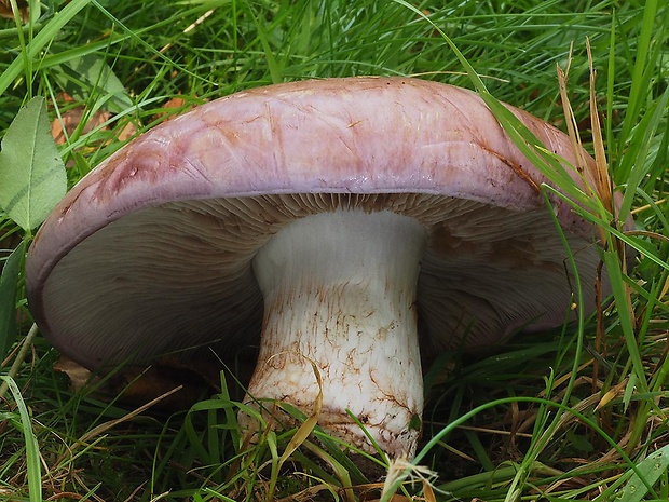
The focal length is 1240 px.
In this image, which is closer: the dead leaf @ (72, 372) or the green leaf @ (93, 82)? -> the dead leaf
What's the depth to the mushroom base? -> 25.1 cm
what is distance of the mushroom to the camera -> 25.6 cm
